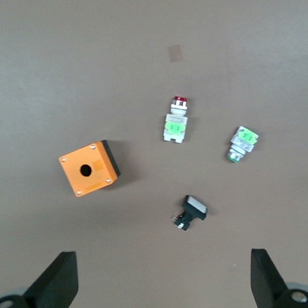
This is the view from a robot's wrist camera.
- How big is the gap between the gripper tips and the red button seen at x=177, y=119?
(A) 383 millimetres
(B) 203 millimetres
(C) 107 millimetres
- A
